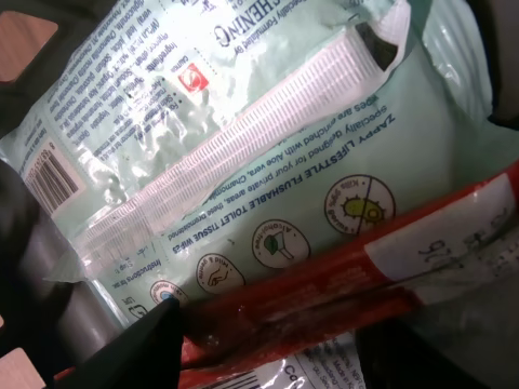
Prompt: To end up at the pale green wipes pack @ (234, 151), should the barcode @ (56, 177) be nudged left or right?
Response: Right.

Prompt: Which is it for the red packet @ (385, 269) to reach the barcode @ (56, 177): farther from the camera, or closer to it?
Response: Farther.

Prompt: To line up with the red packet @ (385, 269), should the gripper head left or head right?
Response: Right.

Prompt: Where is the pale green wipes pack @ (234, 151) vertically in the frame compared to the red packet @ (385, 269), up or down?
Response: Up.

